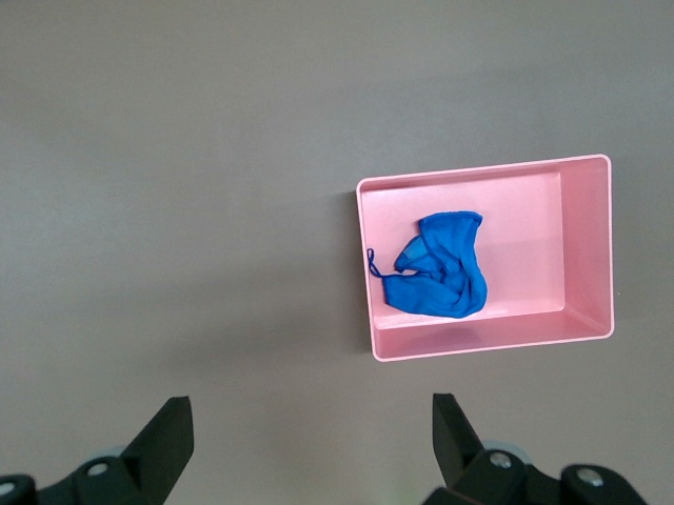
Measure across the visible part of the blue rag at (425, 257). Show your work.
Actual span ≈ 14.6 cm
Endpoints: (423, 218), (430, 314)
Span in pixels = √((430 − 423)² + (314 − 218)²) = 96 px
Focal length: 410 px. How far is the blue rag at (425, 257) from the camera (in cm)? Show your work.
Distance = focal length × actual span / span in pixels = 410 × 14.6 / 96 = 62.4 cm
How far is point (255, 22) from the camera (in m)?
0.581
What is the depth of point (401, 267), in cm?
62.4
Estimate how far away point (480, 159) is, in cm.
60.5
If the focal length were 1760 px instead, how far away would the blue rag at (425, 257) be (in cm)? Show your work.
Distance = focal length × actual span / span in pixels = 1760 × 14.6 / 96 = 267.7 cm
